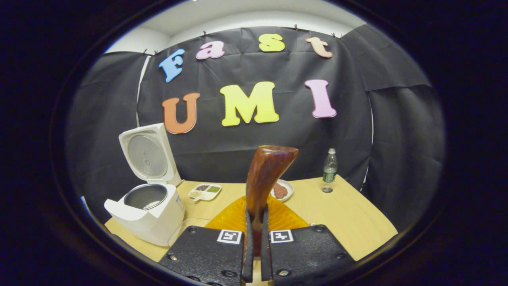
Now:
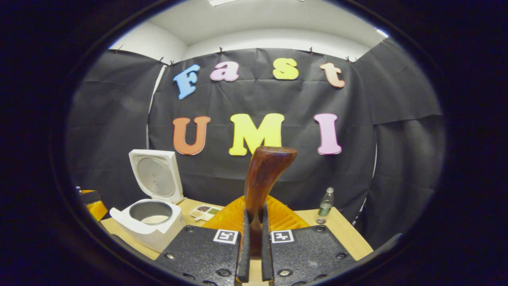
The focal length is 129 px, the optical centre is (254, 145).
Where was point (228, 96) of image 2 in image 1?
[215, 71]
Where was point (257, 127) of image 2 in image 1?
[248, 95]
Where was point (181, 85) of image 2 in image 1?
[167, 69]
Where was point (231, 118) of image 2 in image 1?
[221, 90]
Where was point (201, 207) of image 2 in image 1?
[199, 187]
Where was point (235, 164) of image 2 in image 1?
[229, 135]
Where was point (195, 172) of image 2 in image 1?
[189, 151]
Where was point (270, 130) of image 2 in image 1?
[261, 98]
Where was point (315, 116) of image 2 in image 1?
[306, 82]
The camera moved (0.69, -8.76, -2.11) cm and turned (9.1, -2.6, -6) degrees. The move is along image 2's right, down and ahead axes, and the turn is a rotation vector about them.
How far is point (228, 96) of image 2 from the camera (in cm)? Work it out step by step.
In image 1: (215, 71)
Lens distortion: too large to triangulate
Depth ≈ 80.2 cm
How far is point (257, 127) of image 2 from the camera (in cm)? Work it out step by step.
In image 1: (248, 95)
Lens distortion: too large to triangulate
Depth ≈ 79.4 cm
